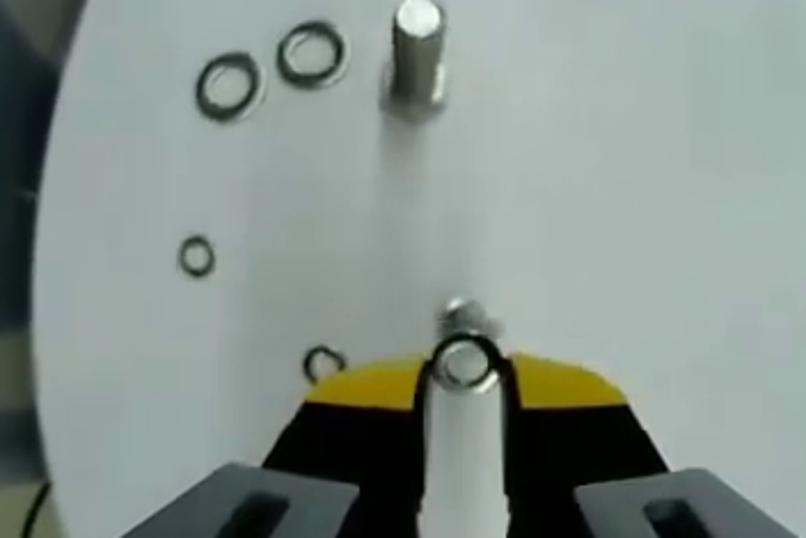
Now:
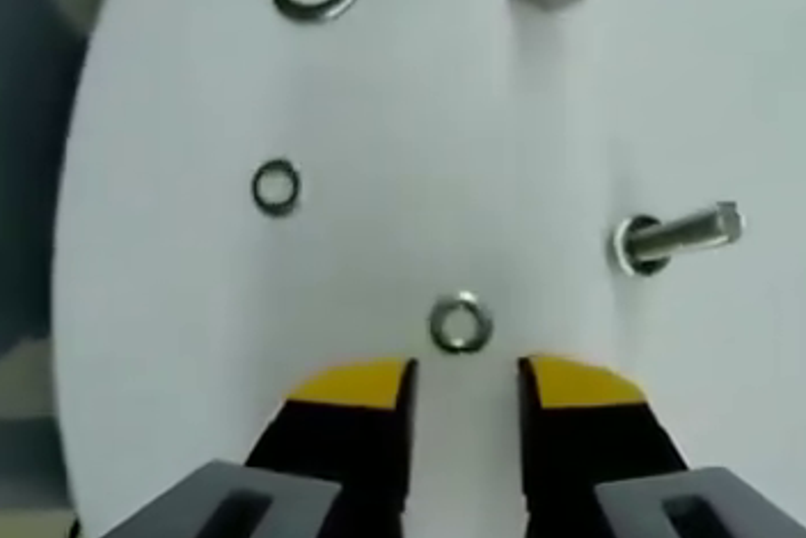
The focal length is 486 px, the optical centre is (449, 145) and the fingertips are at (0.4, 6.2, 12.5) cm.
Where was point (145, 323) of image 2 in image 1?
[107, 353]
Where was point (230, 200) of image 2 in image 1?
[162, 265]
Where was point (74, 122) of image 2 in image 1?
[42, 185]
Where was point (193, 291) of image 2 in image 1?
[141, 331]
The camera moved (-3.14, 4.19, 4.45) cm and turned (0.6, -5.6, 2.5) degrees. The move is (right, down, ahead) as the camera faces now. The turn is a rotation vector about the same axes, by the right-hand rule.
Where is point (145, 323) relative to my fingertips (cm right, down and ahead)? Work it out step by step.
Same point in image 1: (107, 353)
Lens distortion: too large to triangulate
Estimated depth ~ 13.9 cm
Right of the camera ~ -10.8 cm
Down from the camera ~ 6.3 cm
From the fingertips = (right, down, depth) - fingertips = (-10.8, 6.3, 13.9) - (0.4, 6.2, 12.5) = (-11.2, 0.1, 1.4) cm
Between the fingers? no
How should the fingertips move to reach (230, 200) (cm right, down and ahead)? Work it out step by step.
Same point in image 1: (162, 265)
Lens distortion: too large to triangulate
Estimated depth ~ 15.3 cm
Right of the camera ~ -7.5 cm
Down from the camera ~ 1.9 cm
From the fingertips = (right, down, depth) - fingertips = (-7.5, 1.9, 15.3) - (0.4, 6.2, 12.5) = (-7.9, -4.3, 2.8) cm
Between the fingers? no
